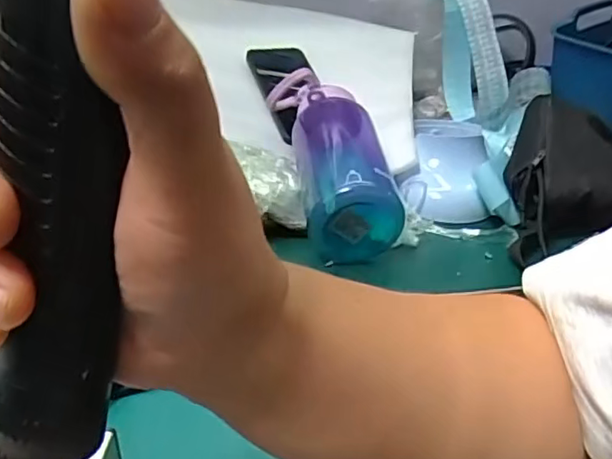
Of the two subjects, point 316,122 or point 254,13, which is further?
point 254,13

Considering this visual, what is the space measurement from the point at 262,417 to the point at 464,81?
0.739 m

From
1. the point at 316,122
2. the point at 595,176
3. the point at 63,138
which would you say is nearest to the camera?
the point at 63,138

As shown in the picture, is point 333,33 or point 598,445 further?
point 333,33

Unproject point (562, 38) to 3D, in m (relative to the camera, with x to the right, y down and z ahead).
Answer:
(0.369, -0.275, 0.802)

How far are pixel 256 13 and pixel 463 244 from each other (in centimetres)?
43.6

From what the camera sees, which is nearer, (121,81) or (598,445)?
(121,81)

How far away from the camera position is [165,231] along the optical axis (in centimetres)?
14.7

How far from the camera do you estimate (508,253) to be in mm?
541

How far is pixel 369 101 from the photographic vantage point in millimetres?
713

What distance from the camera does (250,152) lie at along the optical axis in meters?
0.589

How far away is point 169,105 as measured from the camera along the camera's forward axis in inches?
5.13

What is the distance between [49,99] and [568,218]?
1.699 ft

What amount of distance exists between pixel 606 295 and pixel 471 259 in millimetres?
323

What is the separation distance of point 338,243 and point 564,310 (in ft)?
0.934

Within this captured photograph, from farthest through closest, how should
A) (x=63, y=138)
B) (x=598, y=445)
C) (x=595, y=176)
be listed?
(x=595, y=176)
(x=598, y=445)
(x=63, y=138)

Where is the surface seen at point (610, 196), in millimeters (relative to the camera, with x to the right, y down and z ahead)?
(305, -33, 553)

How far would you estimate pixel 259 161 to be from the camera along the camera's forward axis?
1.911 ft

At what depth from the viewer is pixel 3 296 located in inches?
5.80

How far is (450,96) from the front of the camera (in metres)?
0.835

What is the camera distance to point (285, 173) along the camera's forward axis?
586mm

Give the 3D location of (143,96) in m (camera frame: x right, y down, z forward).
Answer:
(-0.035, -0.029, 0.129)

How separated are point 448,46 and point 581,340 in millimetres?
652
